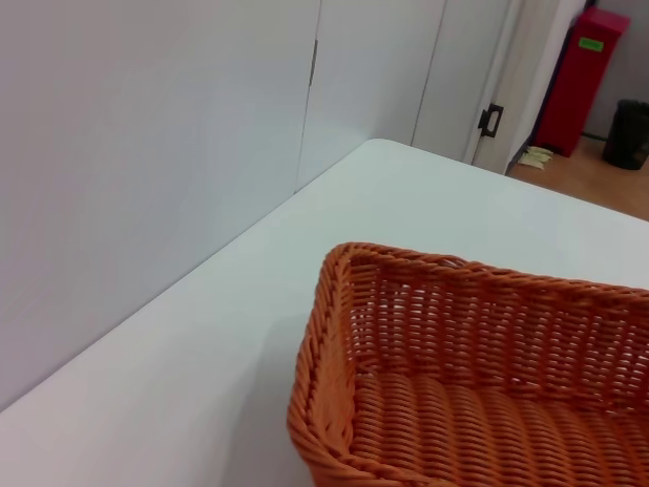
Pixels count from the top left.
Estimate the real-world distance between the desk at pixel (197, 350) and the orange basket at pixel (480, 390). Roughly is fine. About 210 millimeters.
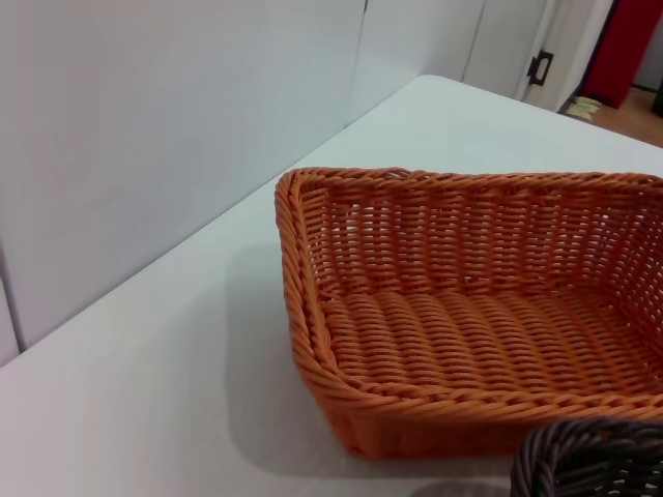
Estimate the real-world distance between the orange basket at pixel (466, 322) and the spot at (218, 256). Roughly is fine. About 194 millimeters.
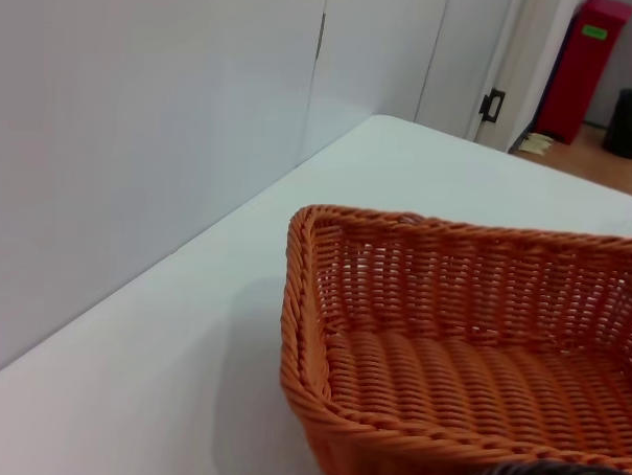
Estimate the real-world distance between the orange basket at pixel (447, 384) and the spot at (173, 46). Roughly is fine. About 298 millimeters.
